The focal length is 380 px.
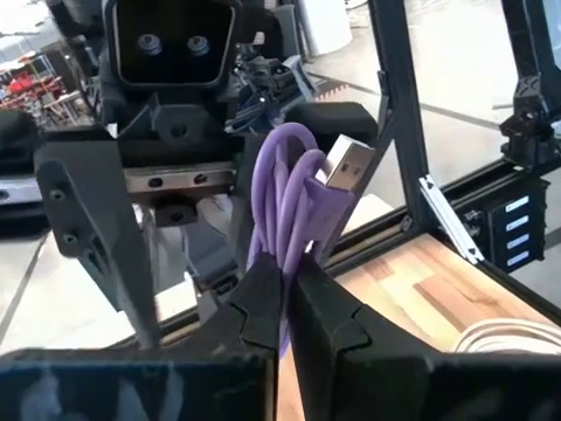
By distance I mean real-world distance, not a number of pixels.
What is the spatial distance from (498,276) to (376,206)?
10.84 inches

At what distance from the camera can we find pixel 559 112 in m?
0.67

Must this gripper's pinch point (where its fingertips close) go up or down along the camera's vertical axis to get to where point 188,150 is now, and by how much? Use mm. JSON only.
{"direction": "up", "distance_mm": 47}

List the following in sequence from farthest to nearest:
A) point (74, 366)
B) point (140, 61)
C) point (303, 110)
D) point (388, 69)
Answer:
point (388, 69), point (303, 110), point (140, 61), point (74, 366)

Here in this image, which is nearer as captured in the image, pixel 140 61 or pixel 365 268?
pixel 140 61

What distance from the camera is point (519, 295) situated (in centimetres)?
53.6

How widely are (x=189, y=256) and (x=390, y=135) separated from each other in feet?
1.17

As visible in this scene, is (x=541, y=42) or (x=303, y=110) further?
(x=541, y=42)

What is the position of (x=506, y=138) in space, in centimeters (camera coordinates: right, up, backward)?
(42.9, 13.7, -75.4)

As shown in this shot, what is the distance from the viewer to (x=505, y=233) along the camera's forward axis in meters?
0.74

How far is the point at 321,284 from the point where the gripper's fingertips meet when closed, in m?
0.03

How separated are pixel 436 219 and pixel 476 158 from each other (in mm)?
2009

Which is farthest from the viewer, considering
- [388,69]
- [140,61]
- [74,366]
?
[388,69]

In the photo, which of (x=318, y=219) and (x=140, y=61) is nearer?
(x=318, y=219)

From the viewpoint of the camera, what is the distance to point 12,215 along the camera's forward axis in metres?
0.16

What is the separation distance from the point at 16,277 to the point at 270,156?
3.85 meters

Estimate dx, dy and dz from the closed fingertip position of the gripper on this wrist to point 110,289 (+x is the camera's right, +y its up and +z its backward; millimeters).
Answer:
(-62, -8, -20)

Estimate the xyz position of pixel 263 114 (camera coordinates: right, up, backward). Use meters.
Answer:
(-0.073, 0.400, -1.577)

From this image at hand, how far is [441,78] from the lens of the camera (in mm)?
3531

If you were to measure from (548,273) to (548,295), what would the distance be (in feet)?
0.39

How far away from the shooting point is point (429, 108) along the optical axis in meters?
3.21

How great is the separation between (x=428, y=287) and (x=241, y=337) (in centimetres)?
58.8

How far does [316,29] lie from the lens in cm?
426.6

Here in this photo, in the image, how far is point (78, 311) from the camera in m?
2.39

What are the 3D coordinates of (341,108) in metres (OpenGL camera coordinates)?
(0.029, 0.049, -0.184)

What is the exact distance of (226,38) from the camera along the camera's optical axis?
0.505ft

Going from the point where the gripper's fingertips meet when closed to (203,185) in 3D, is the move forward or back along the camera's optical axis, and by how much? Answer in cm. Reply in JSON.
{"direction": "forward", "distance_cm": 6.8}
